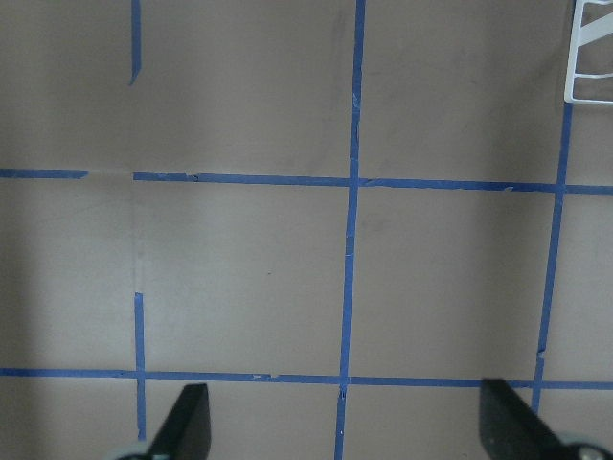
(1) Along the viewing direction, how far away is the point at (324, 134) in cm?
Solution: I'd say 50.1 centimeters.
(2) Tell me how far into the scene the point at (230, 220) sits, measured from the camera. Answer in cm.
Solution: Its depth is about 51.4 centimeters.
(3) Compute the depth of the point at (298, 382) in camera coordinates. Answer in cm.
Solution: Approximately 54.2 centimeters.
